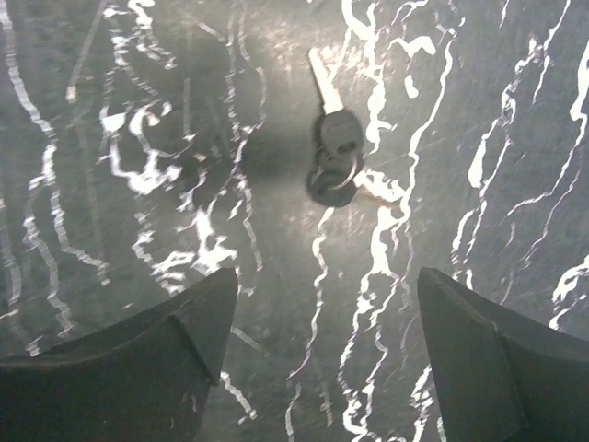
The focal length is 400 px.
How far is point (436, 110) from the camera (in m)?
0.218
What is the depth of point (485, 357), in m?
0.084
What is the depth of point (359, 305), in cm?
25.2
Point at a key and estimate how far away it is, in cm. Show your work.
Location: (340, 124)
Endpoints: (313, 49), (348, 154)
Size in the image = sqrt((348 - 313)^2 + (154 - 49)^2) = 111 px
Physical size: about 5.4 cm
Depth = focal length * physical size / size in the image = 400 * 5.4 / 111 = 19.5 cm
